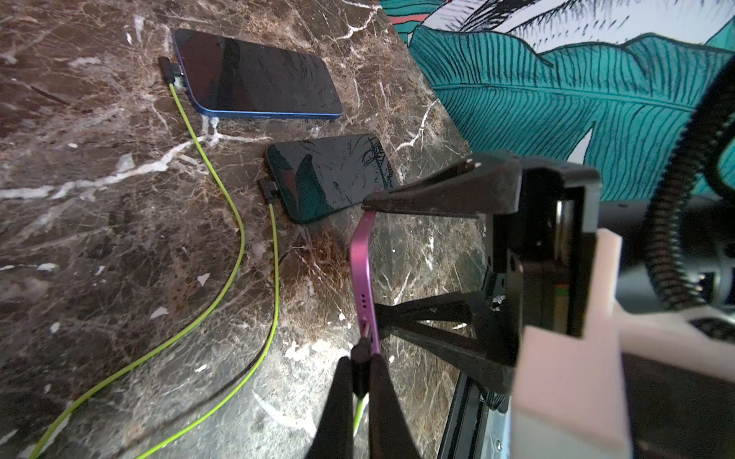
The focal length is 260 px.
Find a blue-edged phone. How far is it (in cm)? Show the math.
Position in the image: (246, 80)
Opposite edges: (182, 69), (340, 101)
Apparent size = sqrt((340 - 182)^2 + (101 - 69)^2) = 161 px
Real size: about 14.6 cm
Depth = focal length * real size / apparent size = 260 * 14.6 / 161 = 23.6 cm
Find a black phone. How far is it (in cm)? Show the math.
Position in the image: (327, 171)
Opposite edges: (318, 138), (345, 207)
Apparent size = sqrt((345 - 318)^2 + (207 - 138)^2) = 74 px
Real size: about 7.2 cm
Depth = focal length * real size / apparent size = 260 * 7.2 / 74 = 25.3 cm
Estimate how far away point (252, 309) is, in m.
0.184
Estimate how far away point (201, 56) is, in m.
0.209
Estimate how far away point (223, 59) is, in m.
0.220
